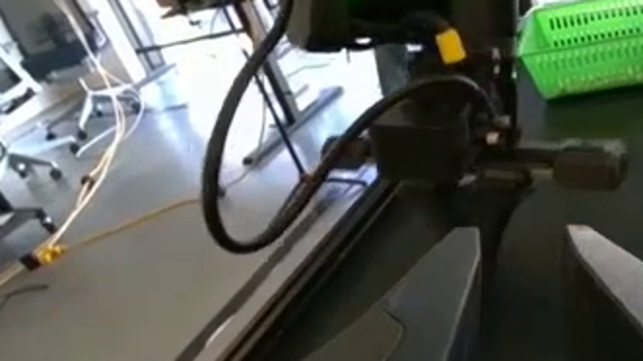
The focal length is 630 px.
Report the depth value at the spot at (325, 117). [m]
about 3.10 metres
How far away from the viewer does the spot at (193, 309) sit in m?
about 2.13 metres
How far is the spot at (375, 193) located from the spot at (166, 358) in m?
about 1.62 metres
